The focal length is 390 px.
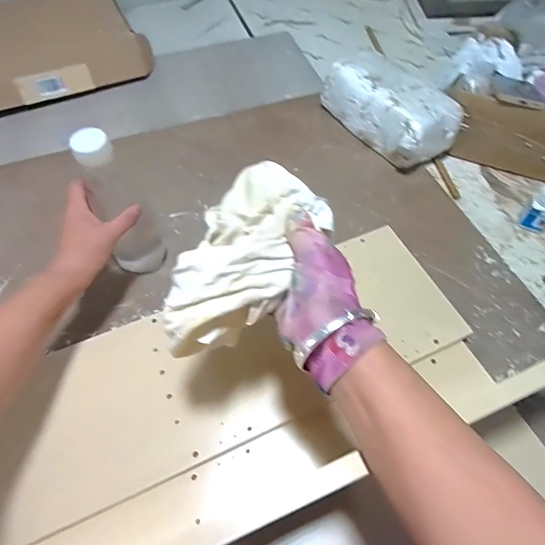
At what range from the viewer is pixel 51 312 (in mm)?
408

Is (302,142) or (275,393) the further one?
(302,142)

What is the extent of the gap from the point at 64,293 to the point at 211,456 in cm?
24.0

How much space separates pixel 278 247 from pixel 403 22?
99.6 centimetres

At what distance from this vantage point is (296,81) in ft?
3.027

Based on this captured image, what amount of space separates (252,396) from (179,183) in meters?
0.410

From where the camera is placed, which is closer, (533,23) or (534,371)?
(534,371)

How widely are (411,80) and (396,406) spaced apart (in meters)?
0.637

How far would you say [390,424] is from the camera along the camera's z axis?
0.762 feet

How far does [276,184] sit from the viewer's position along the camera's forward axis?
0.330 metres

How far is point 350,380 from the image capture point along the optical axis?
24.6 cm

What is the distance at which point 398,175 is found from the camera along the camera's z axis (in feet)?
2.339

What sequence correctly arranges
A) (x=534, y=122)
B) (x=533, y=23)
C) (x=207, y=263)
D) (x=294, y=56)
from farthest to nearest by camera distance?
(x=294, y=56) > (x=533, y=23) > (x=534, y=122) > (x=207, y=263)

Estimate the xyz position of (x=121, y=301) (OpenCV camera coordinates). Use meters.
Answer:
(-0.221, 0.043, 0.572)

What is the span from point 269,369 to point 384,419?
9.78 inches

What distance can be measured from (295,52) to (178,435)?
87.2 cm

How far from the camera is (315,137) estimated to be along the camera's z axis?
2.522 feet

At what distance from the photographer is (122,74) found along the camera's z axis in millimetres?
864

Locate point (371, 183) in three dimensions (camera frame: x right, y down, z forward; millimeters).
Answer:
(180, -162, 707)

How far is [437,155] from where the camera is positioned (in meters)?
0.732

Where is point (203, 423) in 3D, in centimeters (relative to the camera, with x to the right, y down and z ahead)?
(-7.9, 17.4, 45.0)

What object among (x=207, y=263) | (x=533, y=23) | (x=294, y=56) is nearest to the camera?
(x=207, y=263)

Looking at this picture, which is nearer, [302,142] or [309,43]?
[302,142]
